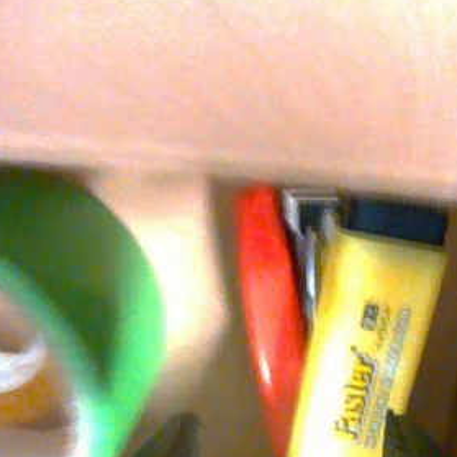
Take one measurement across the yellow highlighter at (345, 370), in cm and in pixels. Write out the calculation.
True span ≈ 2.4 cm
Opposite edges: (305, 363), (411, 383)
Span in the image = √((411 − 305)² + (383 − 363)²) = 108 px
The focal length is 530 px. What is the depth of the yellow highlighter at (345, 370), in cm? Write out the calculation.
Distance from the camera = focal length × true span / span in the image = 530 × 2.4 / 108 = 11.8 cm
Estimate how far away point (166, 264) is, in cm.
14.8
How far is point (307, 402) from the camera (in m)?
0.122
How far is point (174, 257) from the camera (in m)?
0.148
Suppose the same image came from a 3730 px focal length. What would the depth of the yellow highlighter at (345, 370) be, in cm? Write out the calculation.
Distance from the camera = focal length × true span / span in the image = 3730 × 2.4 / 108 = 82.9 cm
